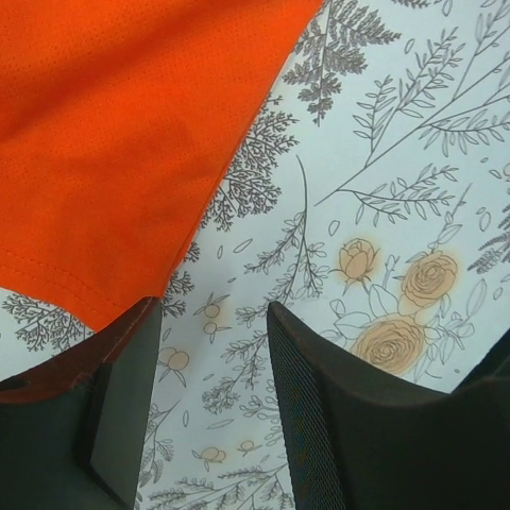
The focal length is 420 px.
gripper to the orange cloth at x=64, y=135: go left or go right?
left
